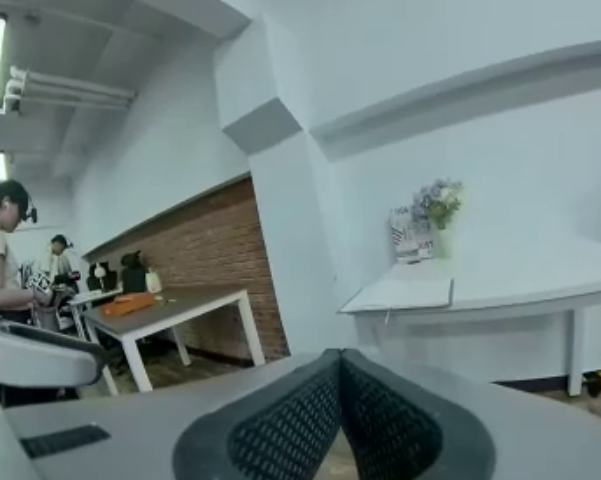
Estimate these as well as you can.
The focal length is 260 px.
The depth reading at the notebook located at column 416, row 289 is seventy-two centimetres.
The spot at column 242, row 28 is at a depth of one hundred eighteen centimetres.
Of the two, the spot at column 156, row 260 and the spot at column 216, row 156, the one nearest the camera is the spot at column 216, row 156.
